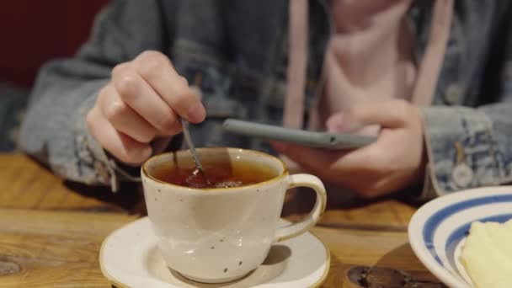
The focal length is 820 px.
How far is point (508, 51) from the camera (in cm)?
91.8
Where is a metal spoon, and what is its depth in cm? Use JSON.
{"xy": [194, 152], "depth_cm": 59.2}
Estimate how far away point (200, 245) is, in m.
0.543
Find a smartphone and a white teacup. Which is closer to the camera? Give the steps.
Smartphone: pixel (297, 136), depth ~ 65.5 cm
White teacup: pixel (222, 216), depth ~ 53.3 cm
Comparison: 53.3 < 65.5
Closer to the camera: white teacup
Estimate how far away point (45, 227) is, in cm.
65.8
